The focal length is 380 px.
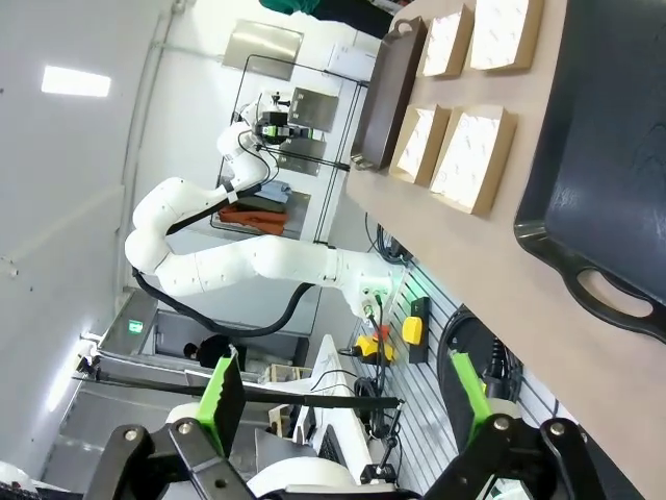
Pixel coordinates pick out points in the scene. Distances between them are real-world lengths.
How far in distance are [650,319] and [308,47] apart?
169.37 inches

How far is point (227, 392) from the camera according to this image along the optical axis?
113 millimetres

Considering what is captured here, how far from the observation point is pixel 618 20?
248mm

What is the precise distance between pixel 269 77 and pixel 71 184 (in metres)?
2.387

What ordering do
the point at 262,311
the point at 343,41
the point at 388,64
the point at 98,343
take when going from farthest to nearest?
1. the point at 262,311
2. the point at 343,41
3. the point at 98,343
4. the point at 388,64

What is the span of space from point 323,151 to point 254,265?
353.6 cm

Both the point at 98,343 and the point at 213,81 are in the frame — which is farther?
the point at 213,81

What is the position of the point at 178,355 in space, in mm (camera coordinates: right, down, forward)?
(-2118, 1284, 4604)

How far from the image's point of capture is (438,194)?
21.51 inches

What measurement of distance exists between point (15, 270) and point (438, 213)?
8.560 ft

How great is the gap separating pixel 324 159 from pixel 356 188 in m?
3.387

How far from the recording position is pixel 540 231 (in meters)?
0.343

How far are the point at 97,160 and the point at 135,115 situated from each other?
91.7 cm

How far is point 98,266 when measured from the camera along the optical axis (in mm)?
3437

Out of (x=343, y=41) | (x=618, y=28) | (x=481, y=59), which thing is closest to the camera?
(x=618, y=28)

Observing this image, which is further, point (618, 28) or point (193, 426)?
point (618, 28)

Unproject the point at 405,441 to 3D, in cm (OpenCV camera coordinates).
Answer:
(15.3, 41.5, 78.6)

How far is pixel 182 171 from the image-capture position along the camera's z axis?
406.1 cm

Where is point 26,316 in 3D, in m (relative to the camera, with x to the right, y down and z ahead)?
(-2.274, 0.418, 2.066)

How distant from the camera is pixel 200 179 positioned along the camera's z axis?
13.544ft

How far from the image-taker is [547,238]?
33.7 centimetres

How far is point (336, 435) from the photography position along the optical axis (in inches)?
40.28
